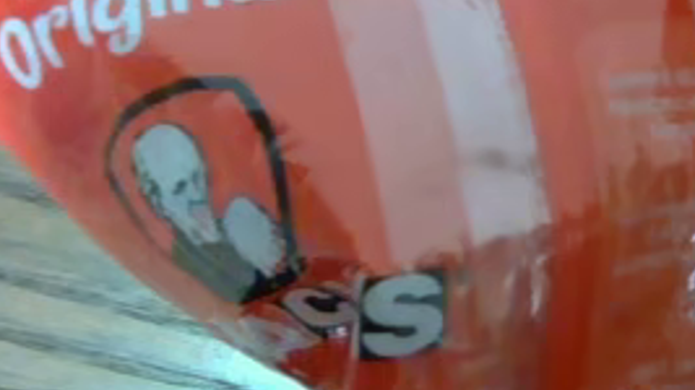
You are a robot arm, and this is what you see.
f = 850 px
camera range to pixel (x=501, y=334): 6.5 cm
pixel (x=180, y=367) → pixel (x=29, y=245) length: 2.7 cm
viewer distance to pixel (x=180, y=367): 13.0 cm
